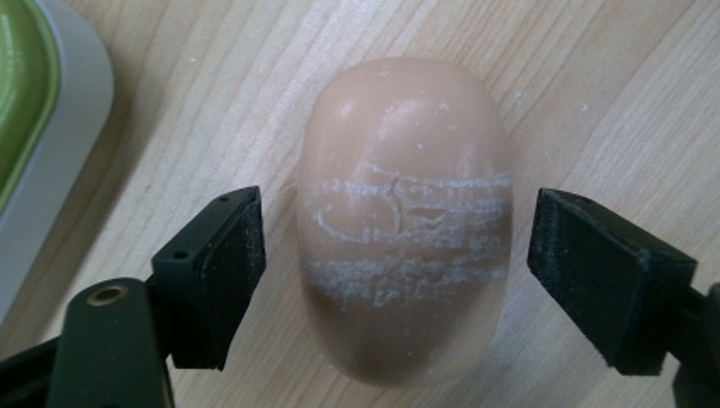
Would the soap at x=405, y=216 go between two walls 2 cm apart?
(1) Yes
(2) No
2
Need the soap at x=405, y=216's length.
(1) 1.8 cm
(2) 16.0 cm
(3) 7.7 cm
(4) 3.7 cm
3
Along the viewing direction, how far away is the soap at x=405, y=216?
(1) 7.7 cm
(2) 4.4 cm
1
